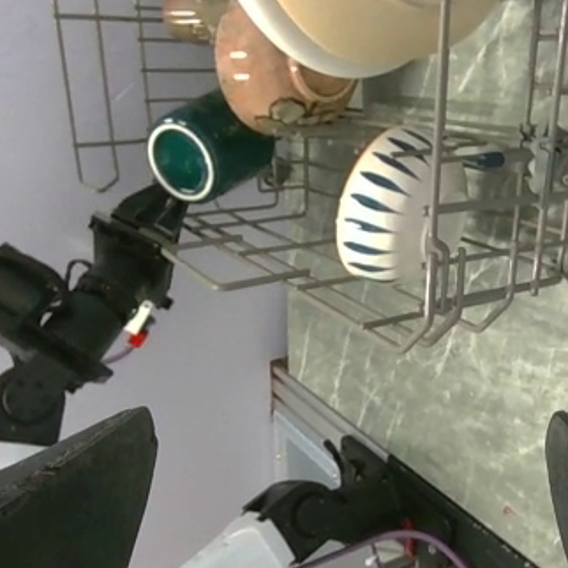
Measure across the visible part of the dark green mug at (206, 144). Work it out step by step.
Actual span: about 7.8 cm
Opposite edges: (185, 106), (231, 187)
Span in pixels = sqrt((231 - 185)^2 + (187 - 106)^2) = 93 px
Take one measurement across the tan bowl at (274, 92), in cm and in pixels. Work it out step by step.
Actual span: about 10.5 cm
Opposite edges: (216, 46), (327, 121)
Span in pixels = sqrt((327 - 216)^2 + (121 - 46)^2) = 134 px
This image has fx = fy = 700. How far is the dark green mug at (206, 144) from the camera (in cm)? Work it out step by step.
Distance = focal length * actual span / span in pixels = 700 * 7.8 / 93 = 58.7 cm
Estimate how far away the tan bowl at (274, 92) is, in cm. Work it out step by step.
Distance = focal length * actual span / span in pixels = 700 * 10.5 / 134 = 54.9 cm
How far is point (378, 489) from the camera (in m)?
0.711
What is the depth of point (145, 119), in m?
0.755
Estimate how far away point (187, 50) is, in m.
0.753
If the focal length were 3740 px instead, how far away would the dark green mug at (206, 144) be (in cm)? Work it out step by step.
Distance = focal length * actual span / span in pixels = 3740 * 7.8 / 93 = 313.7 cm
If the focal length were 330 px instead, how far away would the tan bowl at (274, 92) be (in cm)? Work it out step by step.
Distance = focal length * actual span / span in pixels = 330 * 10.5 / 134 = 25.9 cm
